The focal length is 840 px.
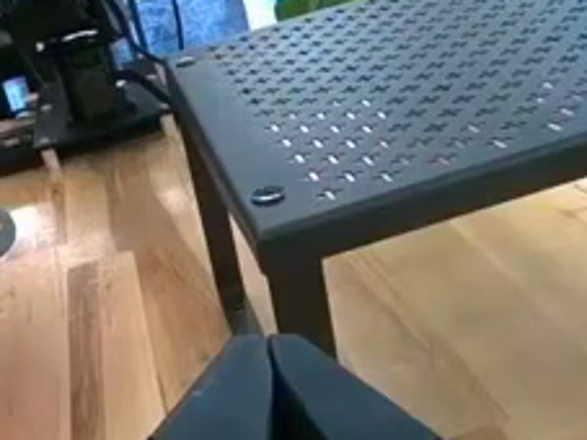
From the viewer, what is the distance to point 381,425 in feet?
0.258

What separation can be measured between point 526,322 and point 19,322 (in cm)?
27.9

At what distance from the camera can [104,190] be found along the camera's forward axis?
63.9 centimetres

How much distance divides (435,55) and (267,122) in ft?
0.232

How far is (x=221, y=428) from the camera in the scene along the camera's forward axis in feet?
0.250

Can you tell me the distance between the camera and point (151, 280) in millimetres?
494

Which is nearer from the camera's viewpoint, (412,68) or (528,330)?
(412,68)

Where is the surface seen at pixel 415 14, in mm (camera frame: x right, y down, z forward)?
(51, -88, 368)

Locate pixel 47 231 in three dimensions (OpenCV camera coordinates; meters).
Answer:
(-0.178, 0.008, 0.588)

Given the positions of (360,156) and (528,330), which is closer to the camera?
(360,156)

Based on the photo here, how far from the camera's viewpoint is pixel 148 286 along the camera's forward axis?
1.602ft

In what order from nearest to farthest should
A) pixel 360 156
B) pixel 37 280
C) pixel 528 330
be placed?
pixel 360 156, pixel 528 330, pixel 37 280

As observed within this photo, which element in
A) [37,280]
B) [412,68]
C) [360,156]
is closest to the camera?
[360,156]

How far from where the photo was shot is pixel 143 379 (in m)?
0.404

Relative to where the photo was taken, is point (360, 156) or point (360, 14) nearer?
point (360, 156)

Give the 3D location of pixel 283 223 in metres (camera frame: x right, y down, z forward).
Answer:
(-0.003, 0.001, 0.218)

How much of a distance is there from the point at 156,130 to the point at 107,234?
19.7 centimetres

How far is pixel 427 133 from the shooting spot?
0.251m

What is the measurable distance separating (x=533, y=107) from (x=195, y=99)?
0.133 m

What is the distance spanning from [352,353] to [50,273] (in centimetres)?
22.9

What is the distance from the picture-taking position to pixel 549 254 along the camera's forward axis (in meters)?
0.438

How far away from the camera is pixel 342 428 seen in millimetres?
78

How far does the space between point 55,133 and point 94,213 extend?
0.530 feet
